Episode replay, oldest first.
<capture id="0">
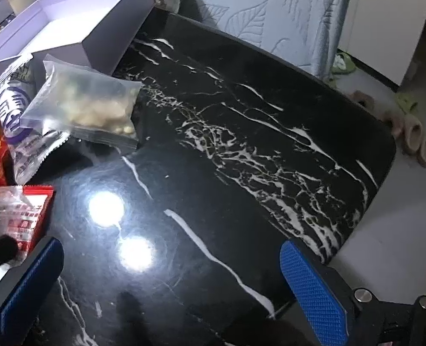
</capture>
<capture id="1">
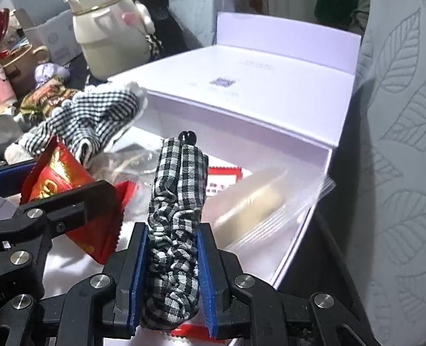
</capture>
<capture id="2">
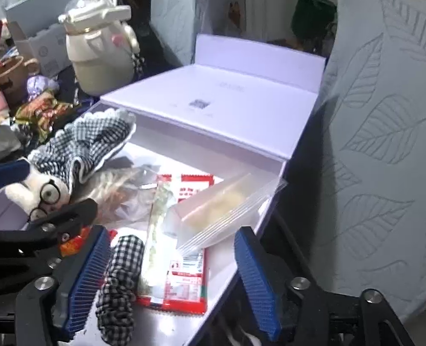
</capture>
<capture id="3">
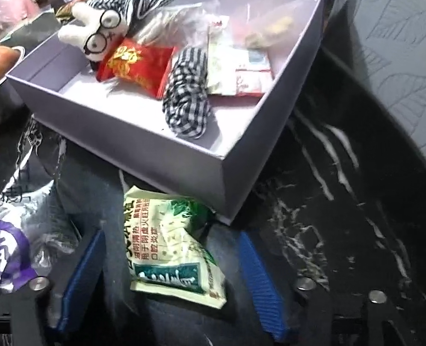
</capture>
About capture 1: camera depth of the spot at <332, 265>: 167 mm.
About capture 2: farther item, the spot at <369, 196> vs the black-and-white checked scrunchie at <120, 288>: The spot at <369, 196>.
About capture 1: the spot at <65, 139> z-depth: 176 mm.
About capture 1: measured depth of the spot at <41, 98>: 285 mm.
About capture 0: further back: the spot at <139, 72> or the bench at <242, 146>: The spot at <139, 72>.
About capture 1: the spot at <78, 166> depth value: 135 mm.
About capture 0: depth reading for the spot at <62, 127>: 172 mm.
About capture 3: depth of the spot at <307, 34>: 150 mm.
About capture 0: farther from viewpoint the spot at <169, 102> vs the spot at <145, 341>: The spot at <169, 102>.
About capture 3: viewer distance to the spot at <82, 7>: 190 mm.
